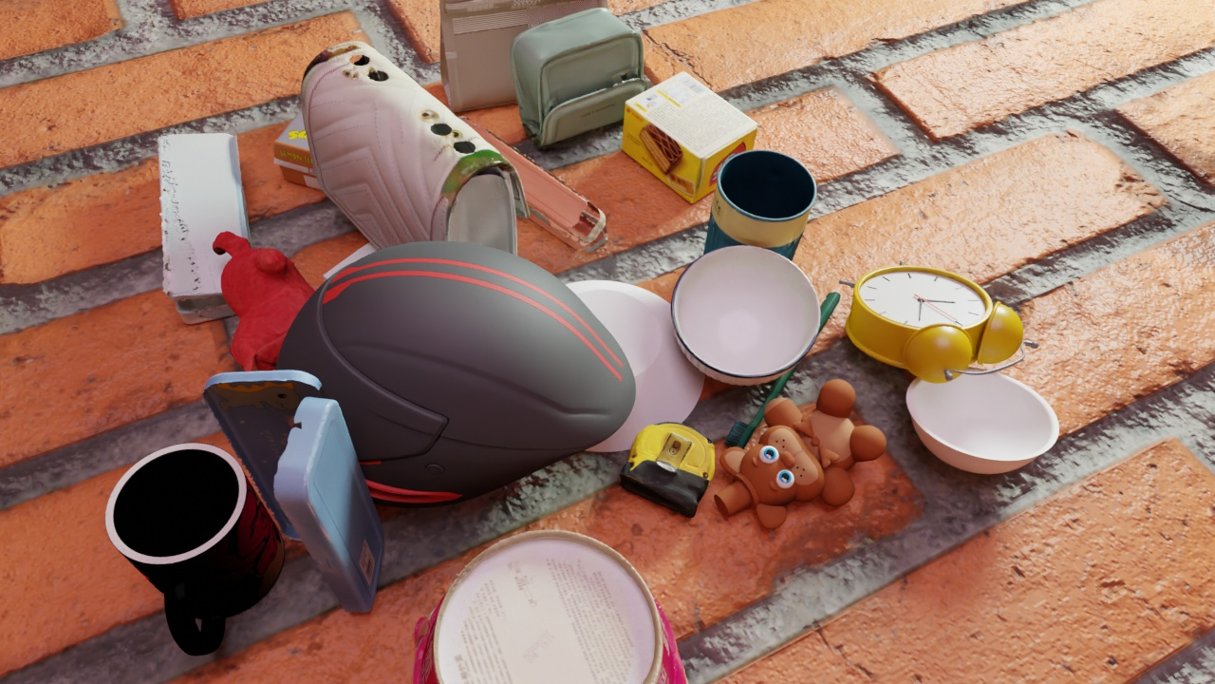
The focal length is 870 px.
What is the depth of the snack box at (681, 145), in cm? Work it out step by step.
Edges: (624, 102), (717, 174)
Actual size ≈ 11.4 cm
Apparent size = √((717 - 624)² + (174 - 102)²) = 118 px
Depth = focal length × actual size / apparent size = 870 × 11.4 / 118 = 84.1 cm
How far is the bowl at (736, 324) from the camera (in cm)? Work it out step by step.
Edges: (670, 312), (819, 312)
Actual size ≈ 12.2 cm
Apparent size = 819 - 670 = 149 px
Depth = focal length × actual size / apparent size = 870 × 12.2 / 149 = 71.2 cm
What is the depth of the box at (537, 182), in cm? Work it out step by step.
Edges: (461, 118), (606, 221)
Actual size ≈ 16.8 cm
Apparent size = √((606 - 461)² + (221 - 118)²) = 178 px
Depth = focal length × actual size / apparent size = 870 × 16.8 / 178 = 82.1 cm
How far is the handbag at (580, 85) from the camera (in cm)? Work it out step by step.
Edges: (515, 91), (642, 50)
Actual size ≈ 13.2 cm
Apparent size = √((642 - 515)² + (91 - 50)²) = 133 px
Depth = focal length × actual size / apparent size = 870 × 13.2 / 133 = 86.3 cm
